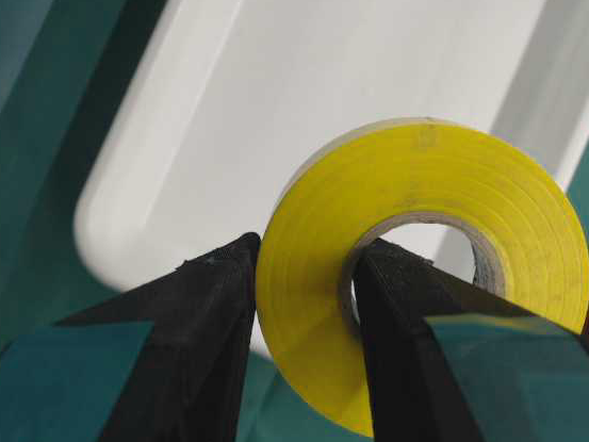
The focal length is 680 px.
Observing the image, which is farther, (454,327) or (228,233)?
(228,233)

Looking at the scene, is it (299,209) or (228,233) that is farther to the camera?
(228,233)

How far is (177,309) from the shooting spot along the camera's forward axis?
0.109 m

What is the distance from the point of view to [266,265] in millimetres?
145

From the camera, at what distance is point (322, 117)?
15.22 inches

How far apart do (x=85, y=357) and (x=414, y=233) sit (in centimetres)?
30.7

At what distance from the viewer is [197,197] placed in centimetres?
38.7

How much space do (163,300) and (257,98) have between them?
0.287 meters

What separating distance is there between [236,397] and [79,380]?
0.205ft

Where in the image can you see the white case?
[287,74]

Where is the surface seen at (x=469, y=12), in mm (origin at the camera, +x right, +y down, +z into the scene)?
(100, -120, 387)

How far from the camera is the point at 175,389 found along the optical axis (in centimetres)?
8.9

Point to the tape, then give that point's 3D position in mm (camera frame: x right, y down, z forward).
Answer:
(424, 189), at (26, -6, 137)

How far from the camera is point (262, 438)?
0.380 m

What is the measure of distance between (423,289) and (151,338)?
48 mm

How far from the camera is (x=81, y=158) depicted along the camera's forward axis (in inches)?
15.35

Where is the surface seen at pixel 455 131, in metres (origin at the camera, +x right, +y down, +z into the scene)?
(0.031, -0.017, 0.132)

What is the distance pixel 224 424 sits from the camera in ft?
0.426

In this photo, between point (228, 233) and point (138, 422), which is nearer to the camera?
point (138, 422)
